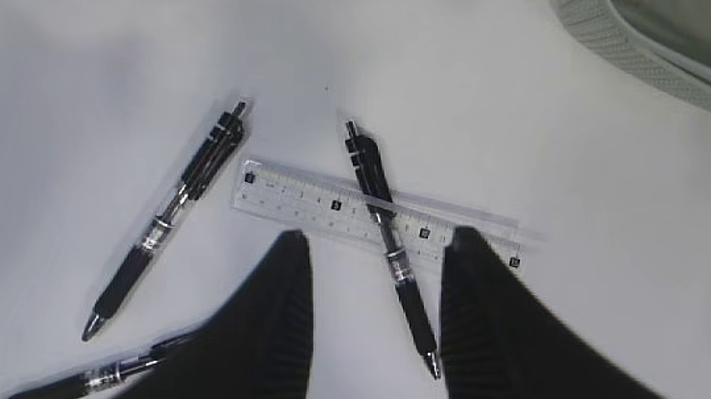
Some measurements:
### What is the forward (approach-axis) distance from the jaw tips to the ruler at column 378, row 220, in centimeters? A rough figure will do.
approx. 19 centimeters

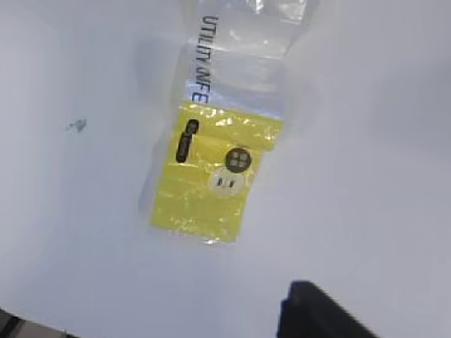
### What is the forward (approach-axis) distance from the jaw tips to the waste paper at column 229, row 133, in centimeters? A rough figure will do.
approx. 12 centimeters

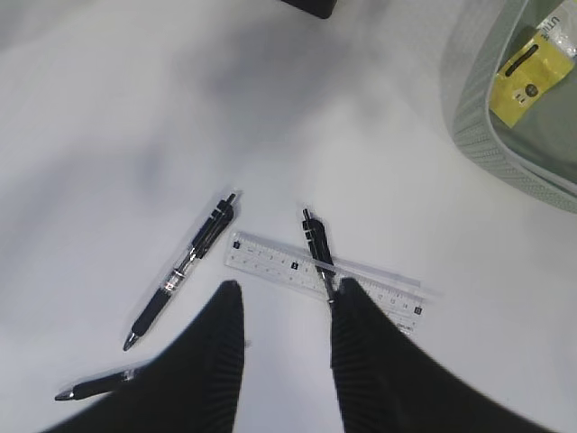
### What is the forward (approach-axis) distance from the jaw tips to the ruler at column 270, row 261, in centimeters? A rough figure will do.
approx. 20 centimeters

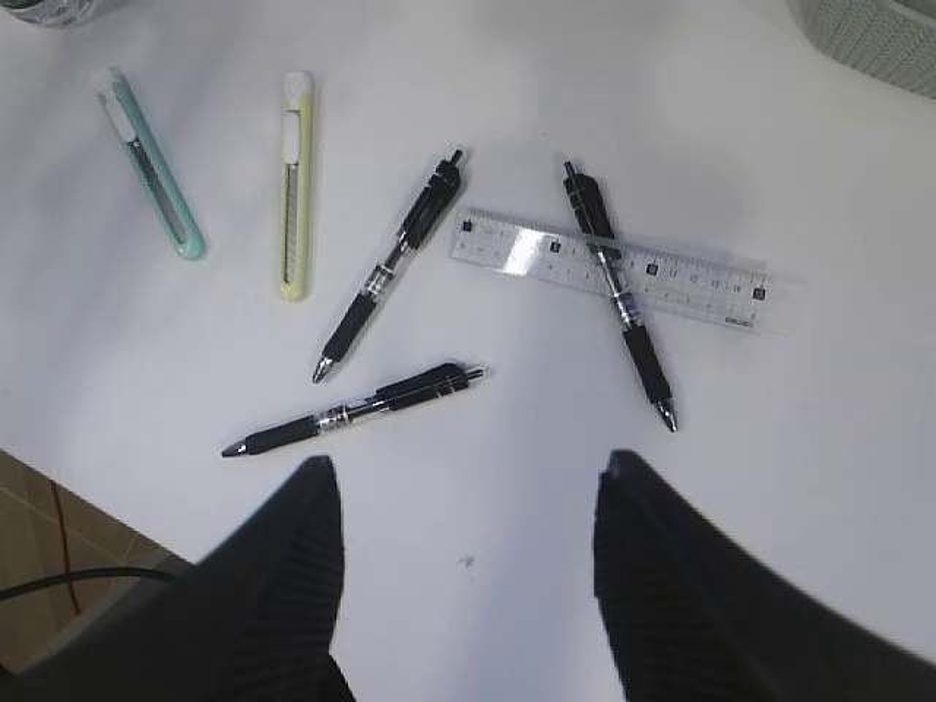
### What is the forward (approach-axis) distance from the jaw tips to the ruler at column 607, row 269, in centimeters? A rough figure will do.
approx. 24 centimeters

